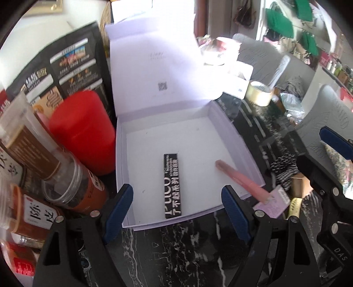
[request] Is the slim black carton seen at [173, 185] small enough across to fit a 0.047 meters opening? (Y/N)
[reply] Y
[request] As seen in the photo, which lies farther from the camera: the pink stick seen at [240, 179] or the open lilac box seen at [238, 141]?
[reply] the open lilac box
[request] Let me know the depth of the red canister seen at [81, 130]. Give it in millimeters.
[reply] 155 millimeters
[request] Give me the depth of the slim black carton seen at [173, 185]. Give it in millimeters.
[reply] 219 millimeters
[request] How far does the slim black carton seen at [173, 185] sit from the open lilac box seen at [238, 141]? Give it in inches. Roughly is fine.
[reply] 6 inches
